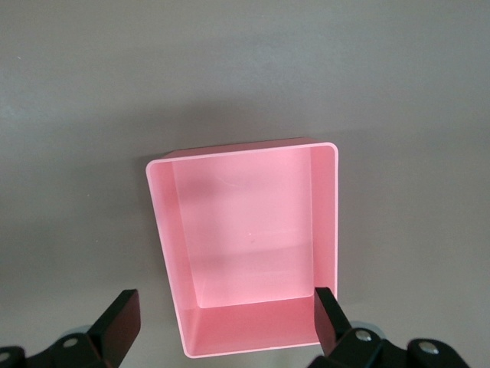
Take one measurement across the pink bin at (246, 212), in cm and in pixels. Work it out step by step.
Physical size ≈ 24.2 cm
Edges: (164, 256), (336, 238)
Size in the image = √((336 - 164)² + (256 - 238)²) = 173 px
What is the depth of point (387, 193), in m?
0.498
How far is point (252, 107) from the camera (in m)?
0.445
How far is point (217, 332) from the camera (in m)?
0.501
